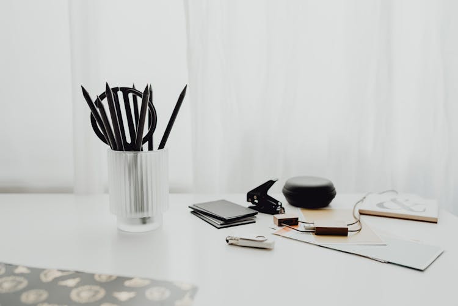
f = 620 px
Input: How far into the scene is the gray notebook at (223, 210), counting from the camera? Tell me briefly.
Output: I'd estimate 95.4 cm.
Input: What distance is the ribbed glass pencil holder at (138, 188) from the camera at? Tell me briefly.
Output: 87.9 cm.
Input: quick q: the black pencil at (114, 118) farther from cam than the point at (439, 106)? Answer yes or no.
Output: no
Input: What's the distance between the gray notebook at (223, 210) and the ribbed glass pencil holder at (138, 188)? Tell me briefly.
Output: Straight line: 14.7 cm.
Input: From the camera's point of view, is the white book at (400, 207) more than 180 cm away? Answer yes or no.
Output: no
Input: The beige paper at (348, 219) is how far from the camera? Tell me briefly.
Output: Its depth is about 93.9 cm.
